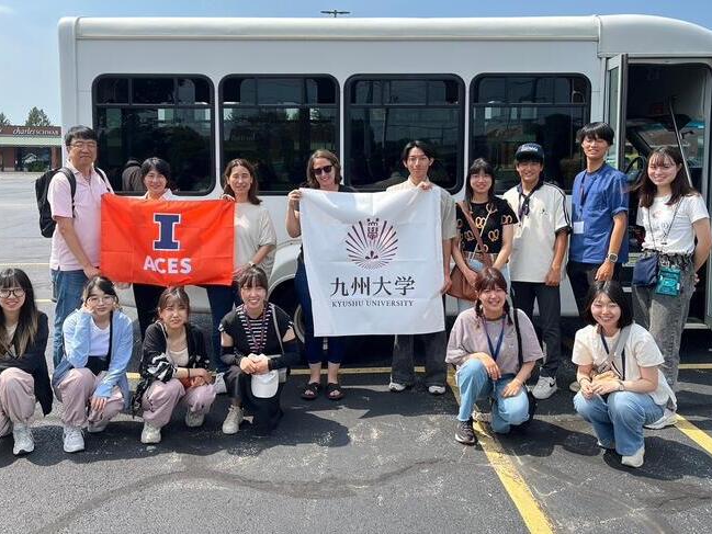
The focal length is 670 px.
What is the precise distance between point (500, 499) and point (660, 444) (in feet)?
4.22

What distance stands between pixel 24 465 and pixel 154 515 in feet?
3.36

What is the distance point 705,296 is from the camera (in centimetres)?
532

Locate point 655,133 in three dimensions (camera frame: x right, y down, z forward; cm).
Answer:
(284, -127, 632)

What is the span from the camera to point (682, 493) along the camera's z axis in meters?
3.39

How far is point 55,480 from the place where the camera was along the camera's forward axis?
11.7 ft

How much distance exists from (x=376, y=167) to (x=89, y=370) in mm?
2677

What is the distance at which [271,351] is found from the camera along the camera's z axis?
14.2 ft

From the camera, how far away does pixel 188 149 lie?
213 inches

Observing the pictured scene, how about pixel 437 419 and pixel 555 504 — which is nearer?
pixel 555 504

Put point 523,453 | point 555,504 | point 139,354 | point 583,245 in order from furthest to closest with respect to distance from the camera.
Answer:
point 139,354 → point 583,245 → point 523,453 → point 555,504

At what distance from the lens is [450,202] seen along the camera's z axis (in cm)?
471

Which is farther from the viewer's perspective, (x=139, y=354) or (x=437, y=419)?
(x=139, y=354)

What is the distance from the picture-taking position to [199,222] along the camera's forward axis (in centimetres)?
496

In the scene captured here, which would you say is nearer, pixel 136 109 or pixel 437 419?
pixel 437 419

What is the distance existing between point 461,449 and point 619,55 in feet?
10.7

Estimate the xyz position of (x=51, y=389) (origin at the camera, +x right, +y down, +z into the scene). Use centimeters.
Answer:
(-185, 74, 406)

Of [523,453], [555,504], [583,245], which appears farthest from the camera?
[583,245]

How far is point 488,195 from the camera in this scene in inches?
183

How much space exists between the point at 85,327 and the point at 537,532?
2.75 meters

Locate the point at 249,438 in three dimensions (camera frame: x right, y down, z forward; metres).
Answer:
(-0.66, 1.06, 4.15)

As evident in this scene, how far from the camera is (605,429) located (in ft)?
12.5

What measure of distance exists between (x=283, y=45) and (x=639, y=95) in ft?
12.2
